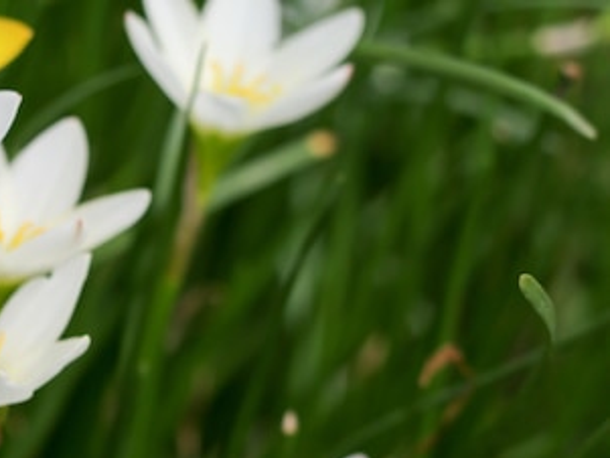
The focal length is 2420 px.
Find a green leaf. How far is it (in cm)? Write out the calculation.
Pixel: (477, 80)
Opposite edges: (363, 43), (594, 128)
Apparent span = √((594 − 363)² + (128 − 43)²) = 246 px
Physical span ≈ 4.3 cm
Depth = focal length × physical span / apparent span = 2420 × 4.3 / 246 = 42.3 cm
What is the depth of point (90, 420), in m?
0.47
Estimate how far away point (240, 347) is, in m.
0.56
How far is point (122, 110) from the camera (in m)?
0.54
